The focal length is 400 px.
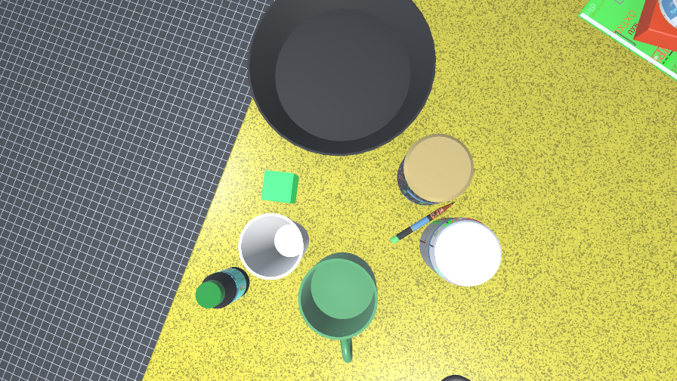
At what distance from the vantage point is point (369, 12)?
547mm

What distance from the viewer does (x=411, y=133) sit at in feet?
1.761

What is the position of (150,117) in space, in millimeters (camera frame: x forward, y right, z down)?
(1495, -705, -274)

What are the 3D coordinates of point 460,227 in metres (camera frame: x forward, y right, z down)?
(0.415, 0.127, 0.038)

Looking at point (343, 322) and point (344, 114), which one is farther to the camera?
point (344, 114)

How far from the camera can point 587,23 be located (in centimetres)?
52.9

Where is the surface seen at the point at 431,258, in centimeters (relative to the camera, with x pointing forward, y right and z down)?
(43.3, 10.1, 7.4)

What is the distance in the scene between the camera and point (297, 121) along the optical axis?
54.6cm

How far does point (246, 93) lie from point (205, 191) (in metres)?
0.392

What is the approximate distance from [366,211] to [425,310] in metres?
0.150

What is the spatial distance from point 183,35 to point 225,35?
0.161 metres

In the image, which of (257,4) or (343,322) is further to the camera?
(257,4)

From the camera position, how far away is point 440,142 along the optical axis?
42.4 cm

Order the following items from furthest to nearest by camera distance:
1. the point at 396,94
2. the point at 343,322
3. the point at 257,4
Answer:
1. the point at 257,4
2. the point at 396,94
3. the point at 343,322

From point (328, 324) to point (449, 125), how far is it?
0.302 metres

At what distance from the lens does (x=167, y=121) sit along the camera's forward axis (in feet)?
4.885

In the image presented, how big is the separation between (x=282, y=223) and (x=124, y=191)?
3.973ft

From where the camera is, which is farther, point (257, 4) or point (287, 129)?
point (257, 4)

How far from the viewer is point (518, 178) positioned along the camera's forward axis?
1.712ft

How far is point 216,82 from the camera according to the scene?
1485mm

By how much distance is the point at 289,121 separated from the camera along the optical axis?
1.766 ft

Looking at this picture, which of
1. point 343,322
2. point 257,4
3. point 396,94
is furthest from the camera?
point 257,4

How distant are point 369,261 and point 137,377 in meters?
1.315
